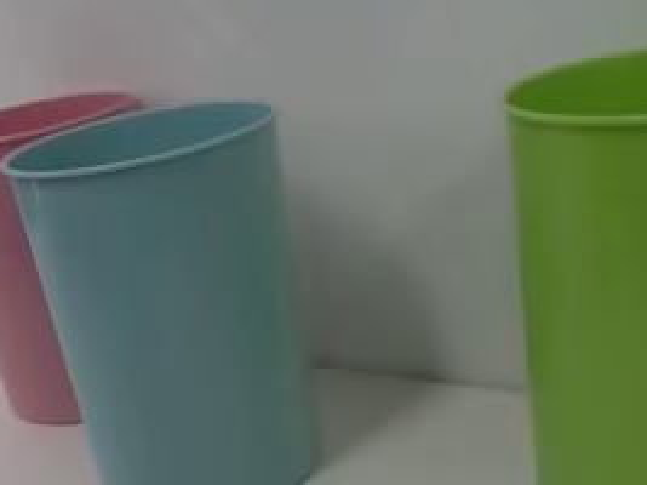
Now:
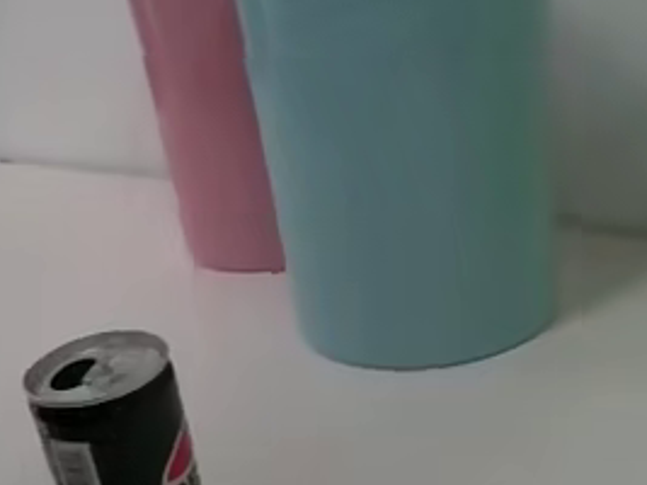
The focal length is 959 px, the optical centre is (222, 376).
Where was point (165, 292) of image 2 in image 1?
out of view
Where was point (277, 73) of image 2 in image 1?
[58, 282]
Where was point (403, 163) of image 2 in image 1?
[169, 355]
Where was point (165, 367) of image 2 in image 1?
out of view
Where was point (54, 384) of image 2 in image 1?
out of view
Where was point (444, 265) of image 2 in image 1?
[213, 435]
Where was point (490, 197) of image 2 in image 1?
[246, 377]
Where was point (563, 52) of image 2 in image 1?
[318, 225]
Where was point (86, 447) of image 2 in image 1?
out of view
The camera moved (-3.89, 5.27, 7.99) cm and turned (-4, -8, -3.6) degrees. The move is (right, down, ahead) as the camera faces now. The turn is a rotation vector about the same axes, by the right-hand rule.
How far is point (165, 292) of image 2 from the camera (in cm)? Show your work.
Match in image 1: out of view, so can't triangulate
Estimated depth ≈ 66.8 cm
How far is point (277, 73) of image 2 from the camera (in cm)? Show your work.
Match in image 1: (58, 282)
Lens distortion: small
With the camera's turn undone = (58, 282) rotated by (4, 8, 3.6) degrees = (201, 210)
Disparity in y = 210 − 73 = 137 px
Pixels from centre = 210 − 376 = -166 px
Depth = (focal length × move down − pixels from centre × move ahead) ÷ disparity = (959 × 5.27 − (-166) × 7.99) ÷ 137 = (5053.93 − (-1326.34)) ÷ 137 = 6380.27 ÷ 137 = 46.6 cm
